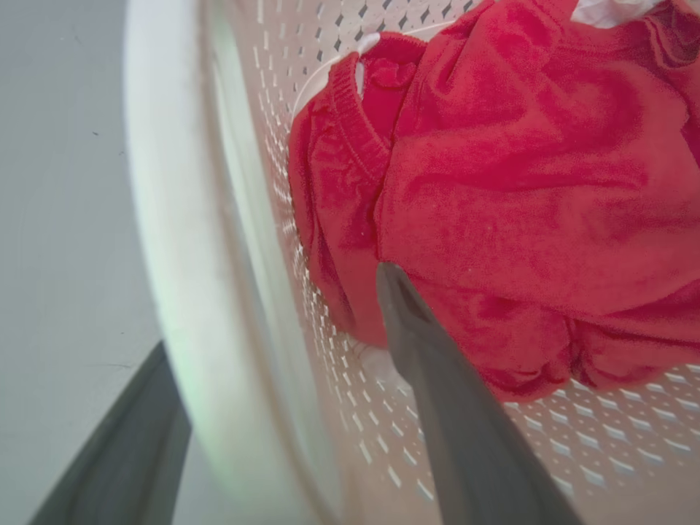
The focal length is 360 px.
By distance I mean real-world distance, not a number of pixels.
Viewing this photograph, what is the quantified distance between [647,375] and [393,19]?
233 mm

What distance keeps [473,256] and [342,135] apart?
0.302 ft

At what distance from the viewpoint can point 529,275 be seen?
17.8cm

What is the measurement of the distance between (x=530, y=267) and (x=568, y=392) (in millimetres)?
84

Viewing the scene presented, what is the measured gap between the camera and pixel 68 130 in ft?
0.71

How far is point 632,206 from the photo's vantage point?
18.5 centimetres

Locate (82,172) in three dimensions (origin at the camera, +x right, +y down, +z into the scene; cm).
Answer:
(-18.0, -6.1, 22.1)

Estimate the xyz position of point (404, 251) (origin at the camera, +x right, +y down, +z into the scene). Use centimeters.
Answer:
(2.7, -0.6, 18.6)

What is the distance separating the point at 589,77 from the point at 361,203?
0.15 m

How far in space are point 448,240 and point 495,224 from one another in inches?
0.93

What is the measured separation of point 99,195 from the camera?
0.727ft

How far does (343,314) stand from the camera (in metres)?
0.20

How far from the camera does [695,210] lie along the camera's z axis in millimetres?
186

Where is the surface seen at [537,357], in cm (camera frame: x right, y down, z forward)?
(9.5, 4.8, 19.1)

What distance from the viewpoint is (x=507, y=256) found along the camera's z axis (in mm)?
179

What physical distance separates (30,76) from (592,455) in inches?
15.38

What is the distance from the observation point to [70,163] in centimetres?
22.0

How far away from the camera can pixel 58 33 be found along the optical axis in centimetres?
20.9
